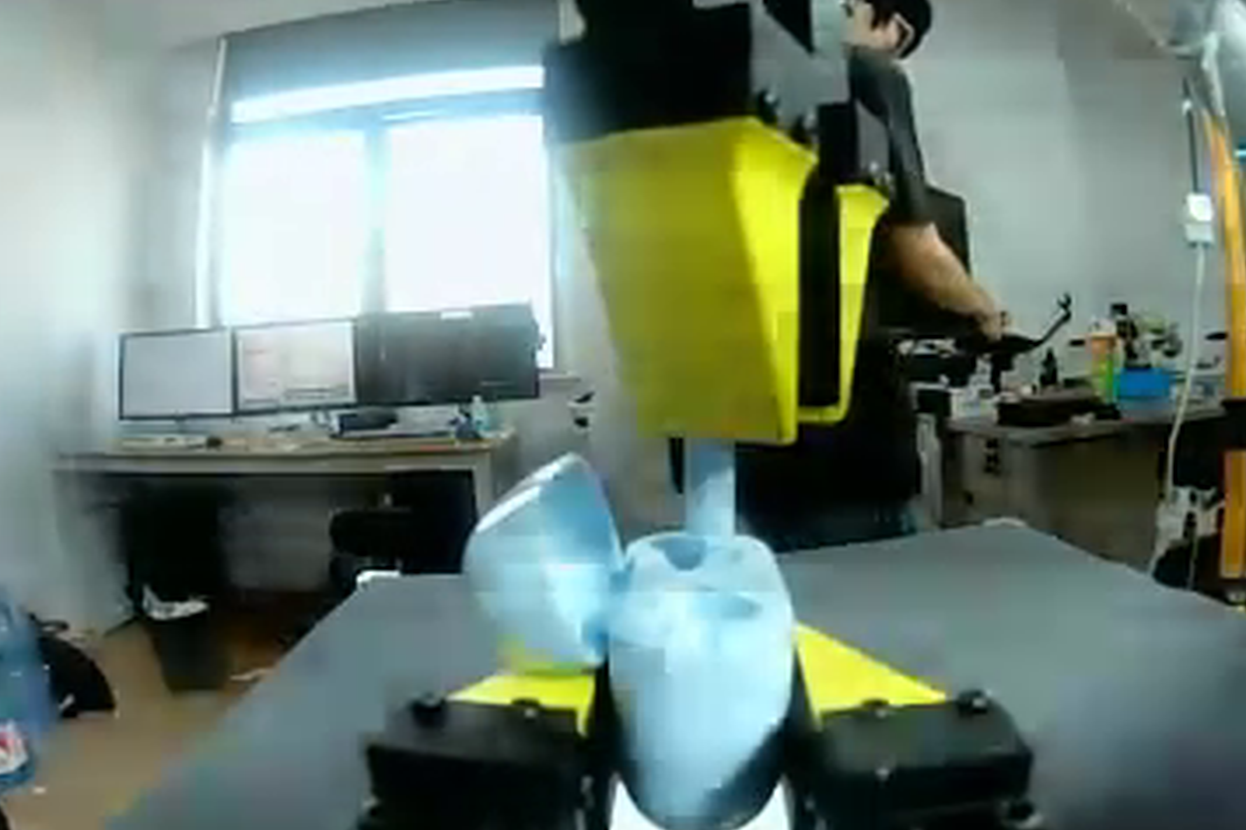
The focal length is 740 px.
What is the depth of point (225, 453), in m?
1.965
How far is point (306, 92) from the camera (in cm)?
266.3
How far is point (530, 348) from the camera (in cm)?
241.3
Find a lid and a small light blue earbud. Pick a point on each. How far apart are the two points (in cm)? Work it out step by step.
Lid: at (540, 558), depth ≈ 9.6 cm
Small light blue earbud: at (701, 499), depth ≈ 10.2 cm
Gap in the image plane ≈ 2.3 cm
Depth gap = 10.2 − 9.6 = 0.6 cm
Straight-line distance = √(gap in the image plane² + depth gap²) = √(2.3² + 0.6²) = 2.4 cm
